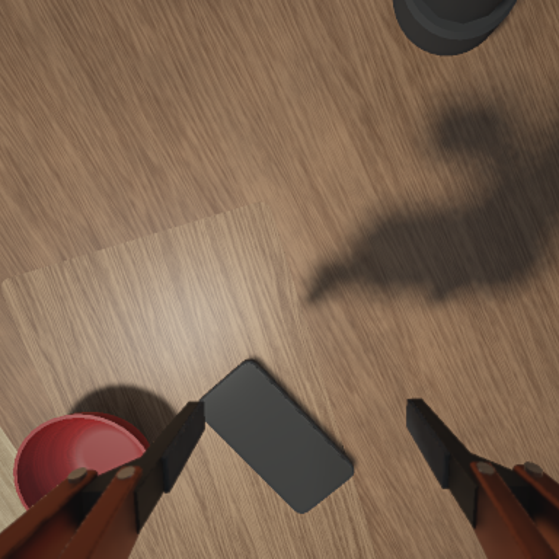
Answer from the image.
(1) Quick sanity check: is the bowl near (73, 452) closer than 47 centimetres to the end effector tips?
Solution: Yes
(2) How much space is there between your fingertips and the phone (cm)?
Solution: 14.0 centimetres
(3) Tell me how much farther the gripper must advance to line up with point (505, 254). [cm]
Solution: 11.1 centimetres
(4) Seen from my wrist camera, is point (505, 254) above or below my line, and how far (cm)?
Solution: Up by 7.6 centimetres
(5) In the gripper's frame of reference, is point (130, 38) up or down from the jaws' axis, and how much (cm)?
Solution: Up by 24.5 centimetres
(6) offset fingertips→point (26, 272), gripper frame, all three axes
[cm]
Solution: Left by 24.1 centimetres, up by 6.0 centimetres, forward by 11.2 centimetres
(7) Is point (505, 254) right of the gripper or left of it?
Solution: Right
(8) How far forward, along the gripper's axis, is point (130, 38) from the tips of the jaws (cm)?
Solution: 10.9 centimetres
